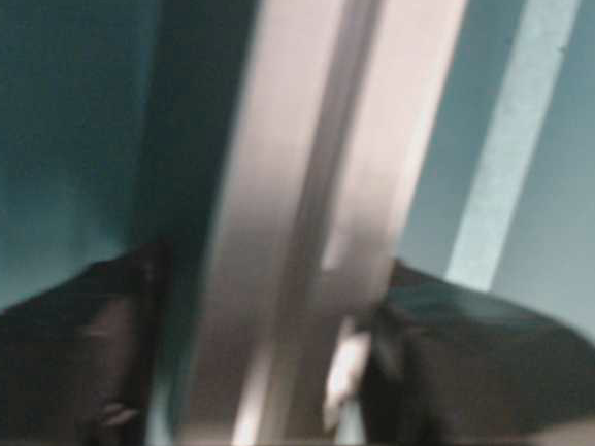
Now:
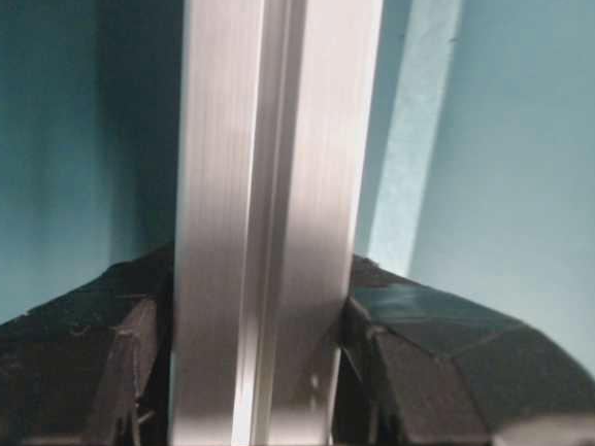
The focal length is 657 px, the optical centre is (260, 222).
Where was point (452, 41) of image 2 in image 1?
[560, 51]
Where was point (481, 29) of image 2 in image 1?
[593, 39]
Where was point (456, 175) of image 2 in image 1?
[549, 193]
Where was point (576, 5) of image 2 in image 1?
out of view
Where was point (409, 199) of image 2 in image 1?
[498, 215]
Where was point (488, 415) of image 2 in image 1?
on the gripper
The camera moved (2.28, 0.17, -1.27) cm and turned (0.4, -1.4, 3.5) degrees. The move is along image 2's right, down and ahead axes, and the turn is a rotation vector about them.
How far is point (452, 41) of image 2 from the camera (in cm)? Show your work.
In image 1: (560, 51)
Lens distortion: small
Without the rotation = (560, 51) rotated by (-0.4, 1.4, -3.5) degrees = (568, 35)
Parallax in x = 568 - 452 = 116 px
Pixels from centre = 568 - 260 = 308 px
Depth = (focal length × move right - pixels from centre × move ahead) / parallax = (657 × 2.28 - 308 × (-1.27)) / 116 = (1497.96 - (-391.16)) / 116 = 1889.12 / 116 = 16.3 cm
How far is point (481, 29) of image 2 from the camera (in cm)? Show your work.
In image 1: (593, 39)
Lens distortion: small
Without the rotation = (593, 39) rotated by (-0.4, 1.4, -3.5) degrees = (601, 21)
Parallax in x = 601 - 481 = 120 px
Pixels from centre = 601 - 260 = 341 px
Depth = (focal length × move right - pixels from centre × move ahead) / parallax = (657 × 2.28 - 341 × (-1.27)) / 120 = (1497.96 - (-433.07)) / 120 = 1931.03 / 120 = 16.1 cm
